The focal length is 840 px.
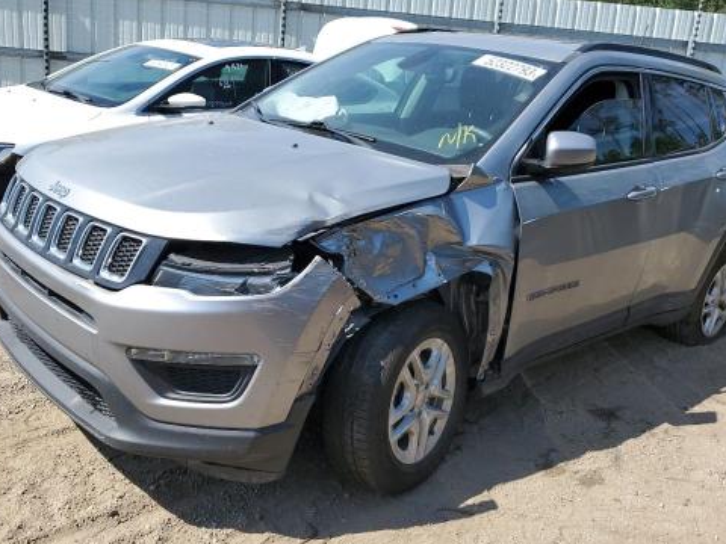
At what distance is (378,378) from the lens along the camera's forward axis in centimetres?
305

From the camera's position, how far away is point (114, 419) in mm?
2924

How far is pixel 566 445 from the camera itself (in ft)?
13.3

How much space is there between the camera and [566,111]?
396 cm

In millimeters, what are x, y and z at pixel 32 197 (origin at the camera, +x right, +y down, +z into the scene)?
(-1311, -297, 3334)

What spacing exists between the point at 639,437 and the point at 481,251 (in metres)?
1.50

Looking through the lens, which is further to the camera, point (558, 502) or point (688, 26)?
point (688, 26)

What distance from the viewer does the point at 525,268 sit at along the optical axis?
144 inches

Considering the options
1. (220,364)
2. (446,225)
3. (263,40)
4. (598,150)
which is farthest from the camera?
(263,40)

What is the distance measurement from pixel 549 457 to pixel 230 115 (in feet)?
7.64

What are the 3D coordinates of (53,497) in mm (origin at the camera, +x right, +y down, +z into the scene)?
(-1184, 866, 3227)

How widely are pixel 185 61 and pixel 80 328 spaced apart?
182 inches

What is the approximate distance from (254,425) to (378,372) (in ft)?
1.62

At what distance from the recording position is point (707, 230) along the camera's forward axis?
4.95 metres

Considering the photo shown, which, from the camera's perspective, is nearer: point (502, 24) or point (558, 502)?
point (558, 502)

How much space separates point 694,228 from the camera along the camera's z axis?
4.83m

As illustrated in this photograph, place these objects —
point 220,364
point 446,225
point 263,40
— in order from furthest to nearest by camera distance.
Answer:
point 263,40, point 446,225, point 220,364

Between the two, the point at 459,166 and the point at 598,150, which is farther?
the point at 598,150

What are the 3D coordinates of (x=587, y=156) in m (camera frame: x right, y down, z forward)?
(0.99, -0.51, 3.68)

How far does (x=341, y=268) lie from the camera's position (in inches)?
115

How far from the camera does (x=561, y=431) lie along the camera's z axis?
418cm

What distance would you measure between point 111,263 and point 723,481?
2878mm

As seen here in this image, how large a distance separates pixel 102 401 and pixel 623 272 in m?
2.69
